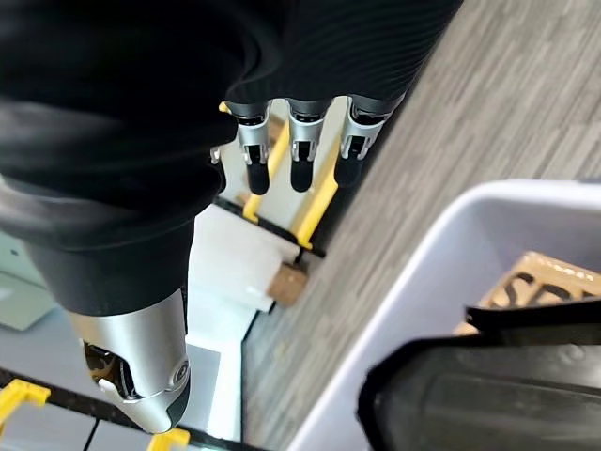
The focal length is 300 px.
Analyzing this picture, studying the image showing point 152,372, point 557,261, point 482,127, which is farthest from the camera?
point 482,127

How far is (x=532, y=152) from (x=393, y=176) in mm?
474

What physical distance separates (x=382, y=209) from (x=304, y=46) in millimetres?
1157

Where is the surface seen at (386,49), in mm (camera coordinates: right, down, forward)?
(25, -47, 73)

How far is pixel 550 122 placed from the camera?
736 mm

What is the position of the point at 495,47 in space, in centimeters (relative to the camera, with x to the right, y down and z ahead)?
(69.8, -64.4, 98.3)

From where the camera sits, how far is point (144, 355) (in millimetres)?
75

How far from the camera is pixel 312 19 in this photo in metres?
0.060

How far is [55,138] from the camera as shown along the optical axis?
0.143ft

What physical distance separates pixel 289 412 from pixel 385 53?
54.64 inches

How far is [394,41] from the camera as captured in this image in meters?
0.071

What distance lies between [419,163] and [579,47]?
19.16 inches

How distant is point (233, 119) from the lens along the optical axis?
2.56 inches

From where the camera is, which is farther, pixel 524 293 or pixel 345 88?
pixel 524 293

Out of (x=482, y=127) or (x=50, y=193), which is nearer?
(x=50, y=193)

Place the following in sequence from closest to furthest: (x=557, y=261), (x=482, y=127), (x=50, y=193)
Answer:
1. (x=50, y=193)
2. (x=557, y=261)
3. (x=482, y=127)

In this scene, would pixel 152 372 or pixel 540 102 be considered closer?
pixel 152 372

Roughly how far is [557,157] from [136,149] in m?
0.942

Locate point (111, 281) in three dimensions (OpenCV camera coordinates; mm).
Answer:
(-36, 8, 61)

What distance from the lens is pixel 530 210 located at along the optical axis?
23.0cm

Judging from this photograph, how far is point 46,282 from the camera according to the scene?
6.1 cm

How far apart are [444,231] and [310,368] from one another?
41.92 inches

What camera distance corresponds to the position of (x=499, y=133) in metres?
0.851
